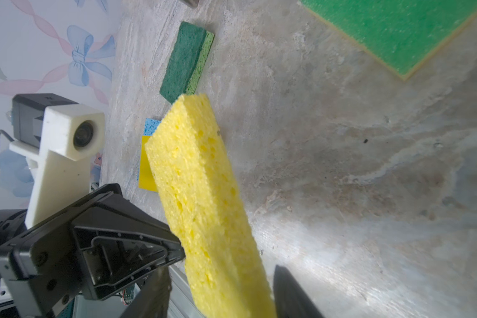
If the pale yellow foam sponge located at [196, 184] were moved to exactly where the green-faced sponge located at [194, 39] is, would it look smaller in the photo?
Answer: yes
If the green-faced sponge located at [194, 39] and the pale yellow foam sponge located at [196, 184] swapped places, would the green-faced sponge located at [194, 39] end up farther from the camera than it is now?
Answer: no
